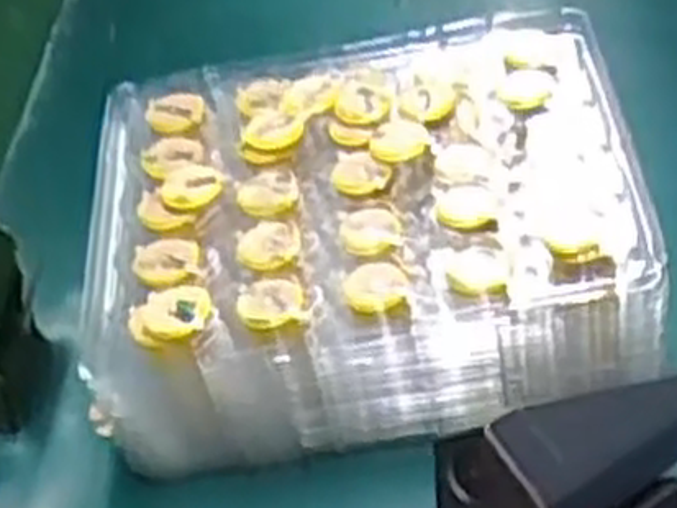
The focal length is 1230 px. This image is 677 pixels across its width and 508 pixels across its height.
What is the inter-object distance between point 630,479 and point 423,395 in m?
0.125

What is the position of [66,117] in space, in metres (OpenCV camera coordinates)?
(-0.110, -0.056, 0.553)

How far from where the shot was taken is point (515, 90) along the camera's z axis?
1.360ft

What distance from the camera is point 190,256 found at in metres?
0.394

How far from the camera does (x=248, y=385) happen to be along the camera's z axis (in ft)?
1.224

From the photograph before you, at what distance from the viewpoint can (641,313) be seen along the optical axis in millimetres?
359

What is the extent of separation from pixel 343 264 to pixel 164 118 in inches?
3.90

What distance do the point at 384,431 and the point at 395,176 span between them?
0.082 m

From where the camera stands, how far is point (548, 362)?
14.58 inches

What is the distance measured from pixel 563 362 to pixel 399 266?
0.190 feet

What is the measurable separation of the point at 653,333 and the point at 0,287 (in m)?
0.200

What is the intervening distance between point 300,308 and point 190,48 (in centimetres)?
27.7

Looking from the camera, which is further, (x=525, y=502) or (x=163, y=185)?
(x=163, y=185)

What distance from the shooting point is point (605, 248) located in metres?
0.357

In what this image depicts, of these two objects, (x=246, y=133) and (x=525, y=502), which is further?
(x=246, y=133)

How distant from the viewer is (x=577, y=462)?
0.254 m

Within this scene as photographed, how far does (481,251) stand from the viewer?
37.1 cm

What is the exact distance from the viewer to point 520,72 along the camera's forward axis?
16.46 inches

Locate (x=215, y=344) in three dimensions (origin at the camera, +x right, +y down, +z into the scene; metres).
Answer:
(-0.034, 0.027, 0.368)

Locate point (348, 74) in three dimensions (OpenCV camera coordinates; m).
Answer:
(0.005, -0.062, 0.443)
